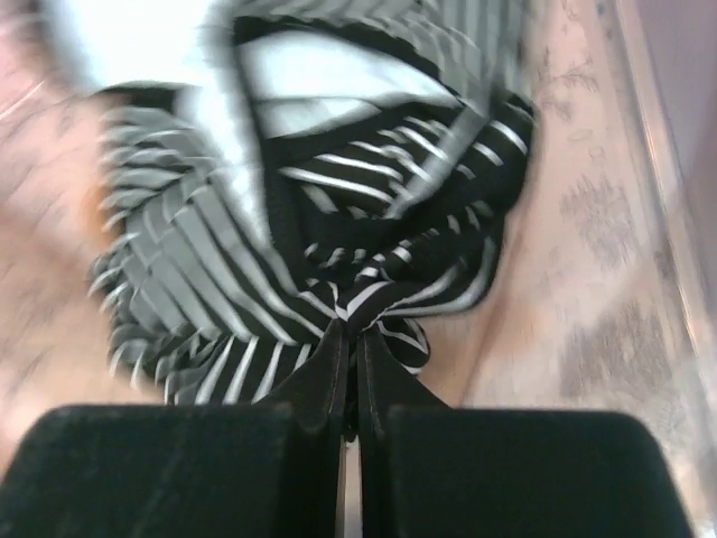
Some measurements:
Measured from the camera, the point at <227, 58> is 18.9 centimetres away.
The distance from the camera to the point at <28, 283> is 23.5 centimetres.
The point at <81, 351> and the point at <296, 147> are 16.7 centimetres apart.
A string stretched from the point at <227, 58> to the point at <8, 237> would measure 15.7 centimetres.
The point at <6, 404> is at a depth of 24.2 centimetres.
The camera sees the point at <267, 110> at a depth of 18.4 centimetres.
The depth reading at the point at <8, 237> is 23.4 centimetres.
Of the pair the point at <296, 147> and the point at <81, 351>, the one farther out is the point at <81, 351>.
